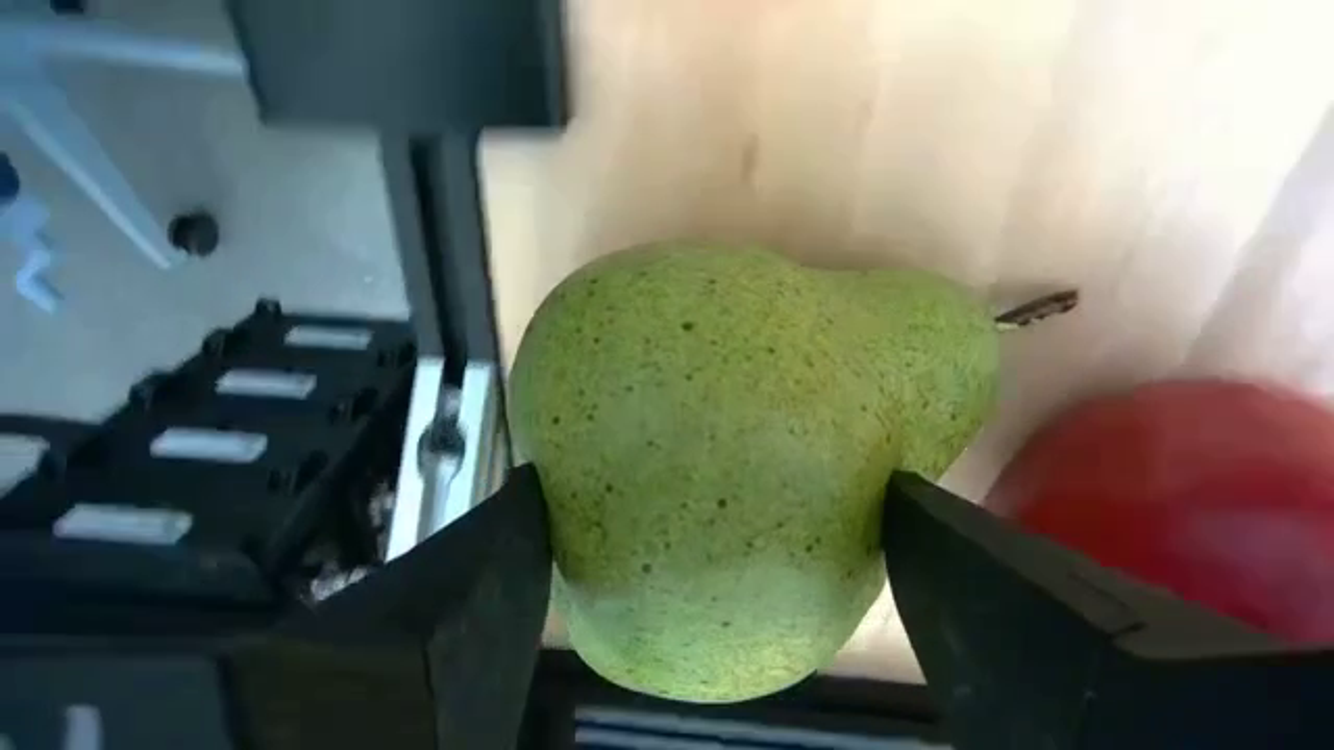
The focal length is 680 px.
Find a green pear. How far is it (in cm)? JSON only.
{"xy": [730, 469], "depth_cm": 9.0}
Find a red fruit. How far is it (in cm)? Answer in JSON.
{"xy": [1189, 501], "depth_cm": 10.9}
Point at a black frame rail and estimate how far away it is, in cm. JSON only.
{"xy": [438, 417], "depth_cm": 15.6}
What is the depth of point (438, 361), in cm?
15.3
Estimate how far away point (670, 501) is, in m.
0.091
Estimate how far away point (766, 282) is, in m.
0.101
